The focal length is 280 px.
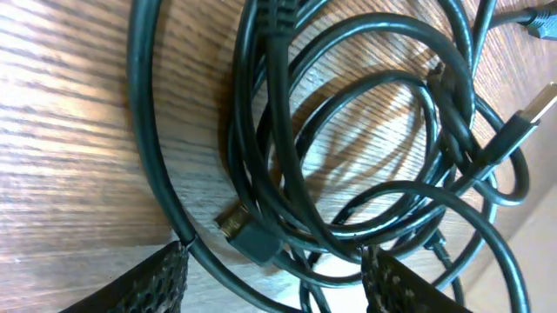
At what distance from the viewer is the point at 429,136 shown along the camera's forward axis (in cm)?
15.6

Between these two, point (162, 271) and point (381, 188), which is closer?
point (162, 271)

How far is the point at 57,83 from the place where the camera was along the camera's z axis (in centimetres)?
6.1

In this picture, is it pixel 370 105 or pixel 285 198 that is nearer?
pixel 285 198

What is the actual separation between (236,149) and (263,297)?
7.4 cm

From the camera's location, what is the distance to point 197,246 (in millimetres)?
98

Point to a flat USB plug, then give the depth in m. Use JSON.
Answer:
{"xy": [525, 129], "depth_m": 0.102}

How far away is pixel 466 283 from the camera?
648 mm

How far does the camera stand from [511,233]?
0.663 metres

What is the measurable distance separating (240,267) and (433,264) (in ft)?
1.032

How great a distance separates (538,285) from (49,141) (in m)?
0.928

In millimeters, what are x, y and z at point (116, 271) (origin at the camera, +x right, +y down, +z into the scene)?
(-54, 38, 93)

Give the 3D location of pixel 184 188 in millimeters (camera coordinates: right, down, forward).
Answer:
(-31, 10, 93)

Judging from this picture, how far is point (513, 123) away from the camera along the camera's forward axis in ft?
0.342

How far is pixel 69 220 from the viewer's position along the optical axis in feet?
0.252

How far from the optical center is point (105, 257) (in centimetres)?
8.8

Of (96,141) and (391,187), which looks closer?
(96,141)

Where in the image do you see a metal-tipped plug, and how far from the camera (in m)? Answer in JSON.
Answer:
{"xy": [246, 234], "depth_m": 0.106}

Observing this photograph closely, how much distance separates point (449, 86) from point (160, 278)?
13.1cm
